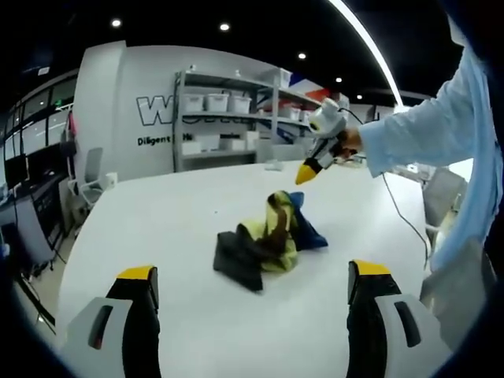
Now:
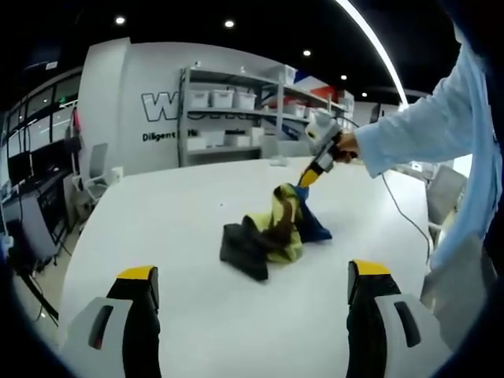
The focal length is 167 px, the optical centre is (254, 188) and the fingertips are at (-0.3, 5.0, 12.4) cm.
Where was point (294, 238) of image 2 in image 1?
[289, 246]
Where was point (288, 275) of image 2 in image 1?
[284, 284]
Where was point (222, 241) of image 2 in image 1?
[216, 250]
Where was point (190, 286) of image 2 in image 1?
[184, 295]
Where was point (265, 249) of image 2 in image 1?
[259, 258]
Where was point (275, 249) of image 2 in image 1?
[269, 258]
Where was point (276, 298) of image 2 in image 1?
[272, 307]
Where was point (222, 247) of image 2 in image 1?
[216, 257]
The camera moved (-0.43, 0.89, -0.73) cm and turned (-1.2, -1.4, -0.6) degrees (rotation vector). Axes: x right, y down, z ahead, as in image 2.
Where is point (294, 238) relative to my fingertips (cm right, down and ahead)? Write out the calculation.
In image 1: (289, 246)
Lens distortion: small
Without the rotation = (289, 246) rotated by (1.2, 1.4, 0.6) degrees = (292, 243)
Parallax in y = 243 - 238 = 5 px, too small to triangulate
Depth ≈ 32.1 cm
Right of the camera ≈ 8.0 cm
Down from the camera ≈ 10.0 cm
From the fingertips = (right, down, depth) - fingertips = (8.0, 10.0, 32.1) - (-0.3, 5.0, 12.4) = (8.3, 5.0, 19.7) cm
Between the fingers? no
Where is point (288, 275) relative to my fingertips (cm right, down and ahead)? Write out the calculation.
In image 1: (284, 284)
Lens distortion: too large to triangulate
Depth ≈ 26.9 cm
Right of the camera ≈ 6.1 cm
Down from the camera ≈ 15.7 cm
From the fingertips = (right, down, depth) - fingertips = (6.1, 15.7, 26.9) - (-0.3, 5.0, 12.4) = (6.4, 10.7, 14.5) cm
Between the fingers? no
